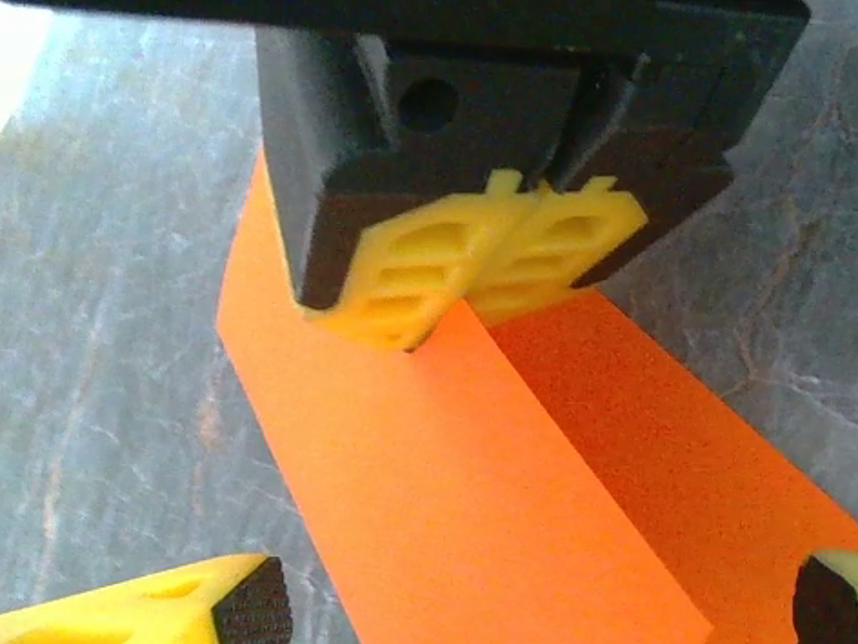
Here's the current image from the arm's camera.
distance from fingertips to the orange strip @ column 435, row 424 = 0.04 meters
